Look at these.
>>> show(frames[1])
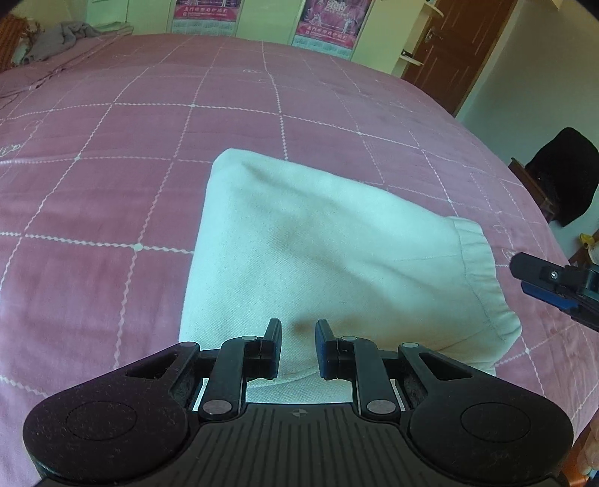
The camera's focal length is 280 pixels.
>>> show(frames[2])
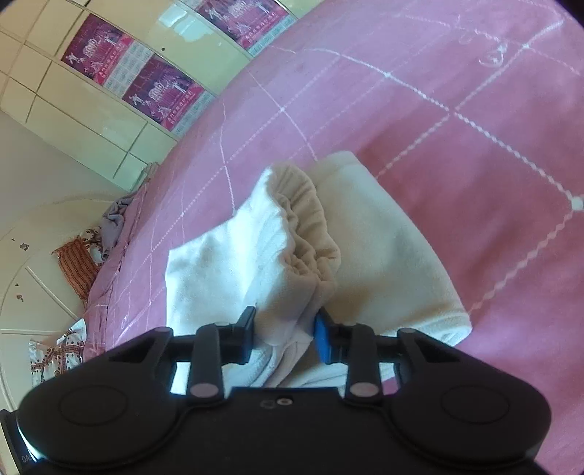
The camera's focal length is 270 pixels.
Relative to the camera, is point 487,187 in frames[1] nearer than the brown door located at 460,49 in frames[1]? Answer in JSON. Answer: {"estimate": true}
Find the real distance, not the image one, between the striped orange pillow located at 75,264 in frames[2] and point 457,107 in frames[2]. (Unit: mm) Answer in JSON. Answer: {"estimate_mm": 1467}
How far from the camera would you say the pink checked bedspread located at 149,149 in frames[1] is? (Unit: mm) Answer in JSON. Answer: {"estimate_mm": 313}
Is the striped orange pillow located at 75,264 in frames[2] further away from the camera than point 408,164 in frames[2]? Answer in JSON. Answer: {"estimate": true}
